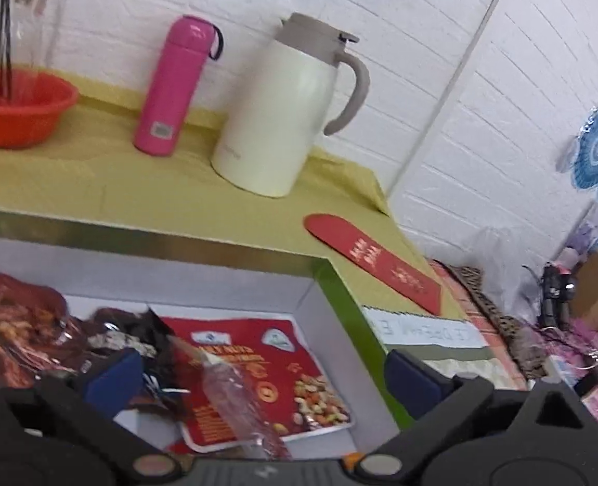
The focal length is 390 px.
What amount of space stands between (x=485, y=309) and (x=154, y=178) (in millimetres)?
723

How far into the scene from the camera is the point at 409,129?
70.6 centimetres

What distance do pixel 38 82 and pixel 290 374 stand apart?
1.617 ft

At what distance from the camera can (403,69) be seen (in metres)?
0.626

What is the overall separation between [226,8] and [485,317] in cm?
75.9

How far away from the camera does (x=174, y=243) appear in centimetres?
25.8

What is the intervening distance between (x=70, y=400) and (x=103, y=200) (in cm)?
33.9

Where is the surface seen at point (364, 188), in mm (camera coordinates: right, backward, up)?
(122, -708, 101)

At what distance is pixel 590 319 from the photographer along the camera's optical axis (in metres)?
1.139

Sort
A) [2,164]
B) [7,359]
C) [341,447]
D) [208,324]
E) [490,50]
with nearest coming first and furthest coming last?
1. [7,359]
2. [341,447]
3. [208,324]
4. [2,164]
5. [490,50]

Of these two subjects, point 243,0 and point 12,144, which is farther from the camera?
point 243,0

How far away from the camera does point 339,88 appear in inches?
24.31

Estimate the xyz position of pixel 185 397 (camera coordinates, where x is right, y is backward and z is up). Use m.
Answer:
(-0.065, -0.205, -0.090)

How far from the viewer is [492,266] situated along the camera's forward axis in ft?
3.013

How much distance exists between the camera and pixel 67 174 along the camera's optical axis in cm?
37.2

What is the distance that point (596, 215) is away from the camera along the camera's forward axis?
44.00 inches

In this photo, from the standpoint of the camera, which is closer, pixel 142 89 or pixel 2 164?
pixel 2 164

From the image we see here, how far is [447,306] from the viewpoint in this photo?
0.527 meters

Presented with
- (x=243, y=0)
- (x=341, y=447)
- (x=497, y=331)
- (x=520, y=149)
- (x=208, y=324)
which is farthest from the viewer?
(x=520, y=149)

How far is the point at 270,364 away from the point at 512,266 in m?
0.847

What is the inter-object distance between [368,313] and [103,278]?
277mm

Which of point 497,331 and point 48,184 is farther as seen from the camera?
point 497,331

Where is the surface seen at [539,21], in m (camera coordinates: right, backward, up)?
(0.529, -0.616, 0.481)
